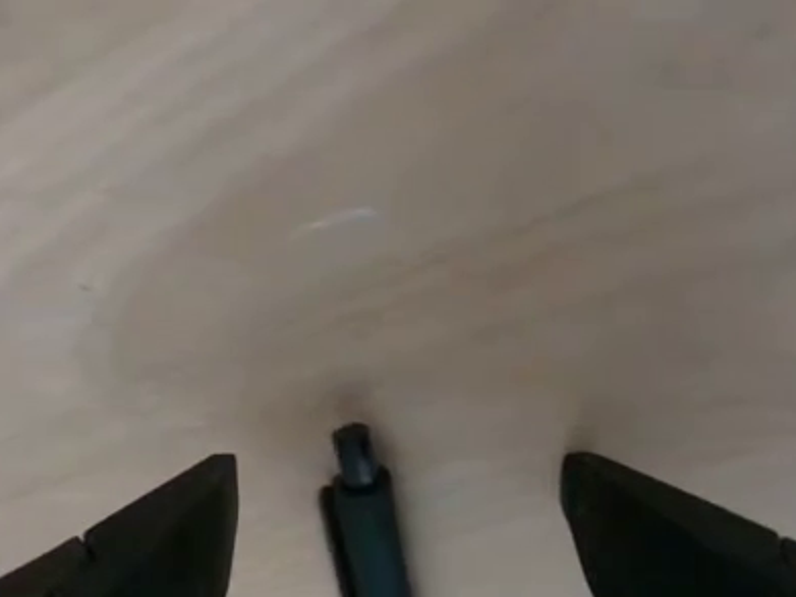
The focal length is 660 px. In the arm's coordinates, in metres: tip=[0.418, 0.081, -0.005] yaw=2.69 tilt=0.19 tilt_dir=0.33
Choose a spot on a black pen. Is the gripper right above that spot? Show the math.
Black pen: pixel (373, 559)
Going straight down, the gripper lands at: (401, 480)
Offset right in the image ≈ -0.005 m
Offset up in the image ≈ -0.013 m
Image right, in the arm's axes = (cos(yaw), sin(yaw)) = (cos(2.69), sin(2.69)) = (-0.900, 0.436)
Image up, in the arm's axes = (-sin(yaw), cos(yaw)) = (-0.436, -0.900)
Move = offset right × image right + offset up × image up = -0.005 × (-0.900, 0.436) + (-0.013) × (-0.436, -0.900) = (0.010, 0.010) m
New position = tip + move = (0.418, 0.081) + (0.010, 0.010) = (0.428, 0.091) m
Length of the move = √(0.010² + 0.010²) = 0.014 m
Lined up (within 0.02 m)? 0.014 < 0.02, so yes
